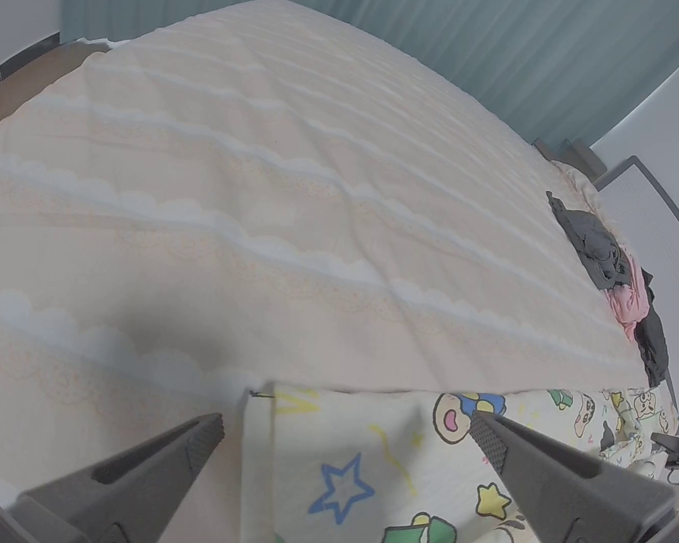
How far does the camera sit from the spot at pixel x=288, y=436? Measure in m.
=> 0.095 meters
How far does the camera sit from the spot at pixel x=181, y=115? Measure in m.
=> 0.167 meters
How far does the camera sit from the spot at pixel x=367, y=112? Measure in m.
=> 0.295 meters
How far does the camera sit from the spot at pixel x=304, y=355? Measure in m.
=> 0.117 meters
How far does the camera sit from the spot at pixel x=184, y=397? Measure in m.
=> 0.087 meters
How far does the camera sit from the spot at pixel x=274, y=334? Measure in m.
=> 0.117 meters
